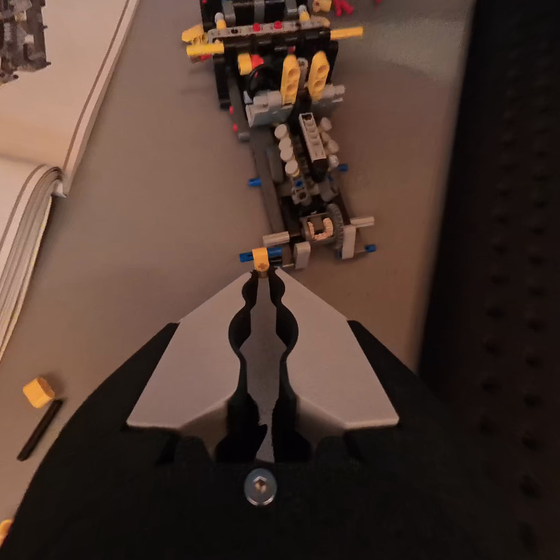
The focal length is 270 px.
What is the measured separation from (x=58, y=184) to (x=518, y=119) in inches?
12.88

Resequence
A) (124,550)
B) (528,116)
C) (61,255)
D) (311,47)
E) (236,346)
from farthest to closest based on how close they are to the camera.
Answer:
(528,116) → (311,47) → (61,255) → (236,346) → (124,550)

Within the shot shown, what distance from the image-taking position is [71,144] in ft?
0.628

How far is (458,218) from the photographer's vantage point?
19.4 centimetres

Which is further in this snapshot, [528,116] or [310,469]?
[528,116]

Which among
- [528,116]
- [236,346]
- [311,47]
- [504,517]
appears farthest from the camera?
[528,116]

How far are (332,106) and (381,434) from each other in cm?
21.6

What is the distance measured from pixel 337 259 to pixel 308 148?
7.1 centimetres

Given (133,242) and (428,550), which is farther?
(133,242)

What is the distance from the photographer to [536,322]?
16.6cm

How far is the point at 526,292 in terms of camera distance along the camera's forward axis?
0.172 m

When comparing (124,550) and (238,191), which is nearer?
(124,550)

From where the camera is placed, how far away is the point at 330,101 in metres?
0.198

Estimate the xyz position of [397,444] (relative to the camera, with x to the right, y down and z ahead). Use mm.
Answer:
(26, 36, 60)

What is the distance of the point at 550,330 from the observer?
16.6cm

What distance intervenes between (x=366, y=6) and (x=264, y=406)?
356 millimetres

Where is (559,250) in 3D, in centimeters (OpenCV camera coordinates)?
(17.5, -1.8, 18.4)

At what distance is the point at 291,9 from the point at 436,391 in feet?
0.932

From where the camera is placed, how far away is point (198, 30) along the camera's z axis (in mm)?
225

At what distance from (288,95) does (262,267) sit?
0.112m

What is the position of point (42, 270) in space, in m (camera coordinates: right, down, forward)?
(-0.150, -0.005, 0.166)

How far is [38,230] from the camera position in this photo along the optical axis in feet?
0.539

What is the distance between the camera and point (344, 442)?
6.0 centimetres
